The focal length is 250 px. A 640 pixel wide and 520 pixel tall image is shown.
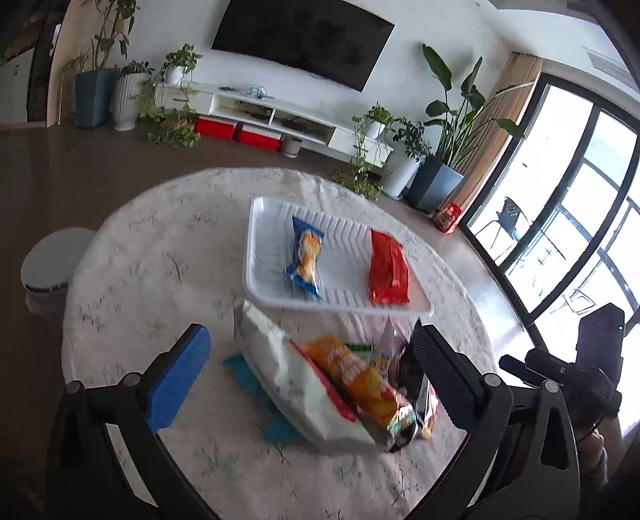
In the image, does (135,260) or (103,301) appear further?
(135,260)

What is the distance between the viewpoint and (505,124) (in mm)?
1290

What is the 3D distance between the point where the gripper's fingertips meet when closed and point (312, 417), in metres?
0.085

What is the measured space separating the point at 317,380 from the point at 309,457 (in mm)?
92

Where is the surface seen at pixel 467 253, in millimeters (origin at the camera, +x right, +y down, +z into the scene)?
(1509, -38, 2093)

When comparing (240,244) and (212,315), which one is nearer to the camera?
(212,315)

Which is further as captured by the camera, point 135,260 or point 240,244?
point 240,244

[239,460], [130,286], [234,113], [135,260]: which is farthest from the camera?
[234,113]

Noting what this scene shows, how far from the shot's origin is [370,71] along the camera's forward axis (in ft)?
5.433

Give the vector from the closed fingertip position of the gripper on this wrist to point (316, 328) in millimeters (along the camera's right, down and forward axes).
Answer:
(5, 55, 172)

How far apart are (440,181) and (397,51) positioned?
1290 mm

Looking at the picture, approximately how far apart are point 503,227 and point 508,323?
1.204 meters

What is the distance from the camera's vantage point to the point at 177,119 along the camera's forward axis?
1.553 meters

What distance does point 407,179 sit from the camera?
2.112m

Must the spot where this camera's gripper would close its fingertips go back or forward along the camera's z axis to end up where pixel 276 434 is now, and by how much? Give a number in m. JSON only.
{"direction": "forward", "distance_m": 0.057}

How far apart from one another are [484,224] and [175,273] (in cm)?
310.0

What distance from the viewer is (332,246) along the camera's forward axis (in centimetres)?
43.3

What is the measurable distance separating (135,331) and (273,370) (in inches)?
6.29

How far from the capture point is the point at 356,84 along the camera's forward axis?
1755 mm

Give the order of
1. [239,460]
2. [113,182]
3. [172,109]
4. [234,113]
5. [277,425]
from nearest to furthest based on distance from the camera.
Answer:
1. [239,460]
2. [277,425]
3. [113,182]
4. [172,109]
5. [234,113]

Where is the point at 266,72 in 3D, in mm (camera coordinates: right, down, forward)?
(-396, -1587, 1673)

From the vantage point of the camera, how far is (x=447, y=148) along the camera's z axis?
74.59 inches

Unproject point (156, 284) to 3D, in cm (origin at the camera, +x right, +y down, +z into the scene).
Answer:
(-18.9, 3.3, 25.6)

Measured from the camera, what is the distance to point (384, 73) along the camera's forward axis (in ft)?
5.550

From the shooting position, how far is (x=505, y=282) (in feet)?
6.265

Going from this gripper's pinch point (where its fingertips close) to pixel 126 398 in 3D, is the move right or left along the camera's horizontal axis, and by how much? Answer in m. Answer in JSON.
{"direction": "left", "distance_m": 0.054}

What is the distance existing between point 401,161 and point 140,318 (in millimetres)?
2200
